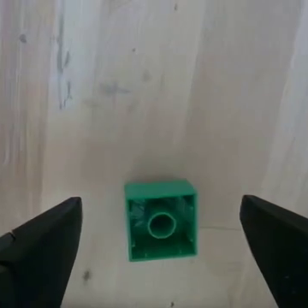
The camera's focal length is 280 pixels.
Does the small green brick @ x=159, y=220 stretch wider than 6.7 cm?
no
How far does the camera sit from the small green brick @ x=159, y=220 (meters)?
That's 0.126 m.
